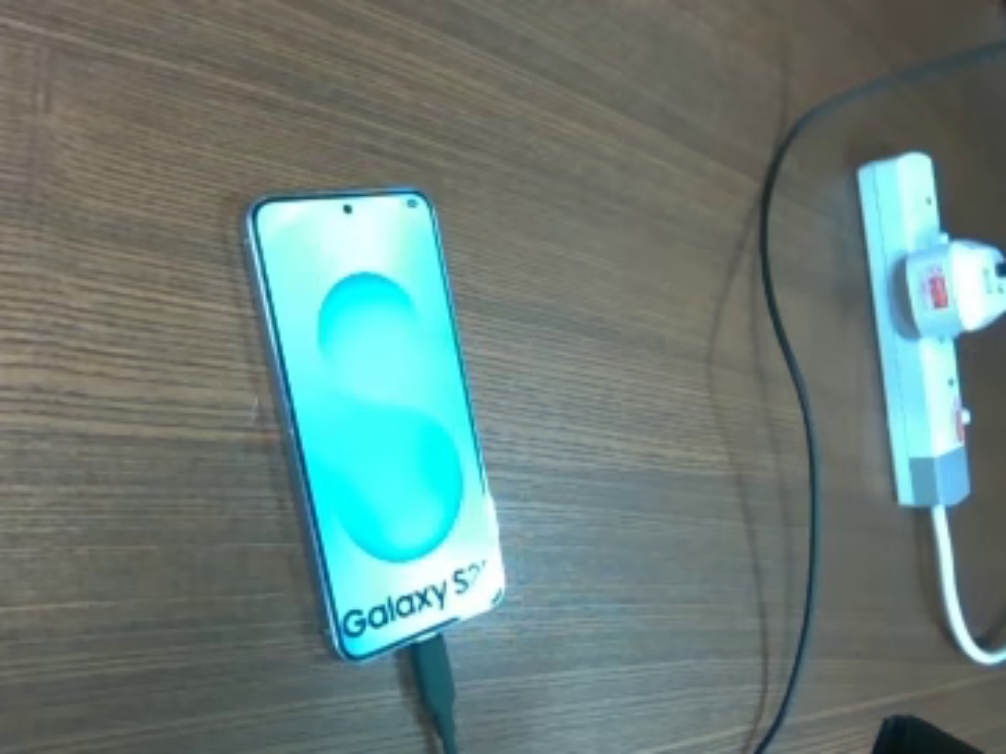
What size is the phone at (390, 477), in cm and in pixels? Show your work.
True size: about 14.5 cm
Edge pixels: (334, 192), (422, 636)
Size in the image = sqrt((422 - 334)^2 + (636 - 192)^2) = 453 px
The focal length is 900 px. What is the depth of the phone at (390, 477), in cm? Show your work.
Distance from the camera = focal length * true size / size in the image = 900 * 14.5 / 453 = 28.8 cm
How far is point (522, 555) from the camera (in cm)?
33.7
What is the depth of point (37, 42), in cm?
23.6
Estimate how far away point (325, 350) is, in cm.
27.8
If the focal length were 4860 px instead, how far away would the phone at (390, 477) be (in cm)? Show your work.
Distance from the camera = focal length * true size / size in the image = 4860 * 14.5 / 453 = 155.6 cm
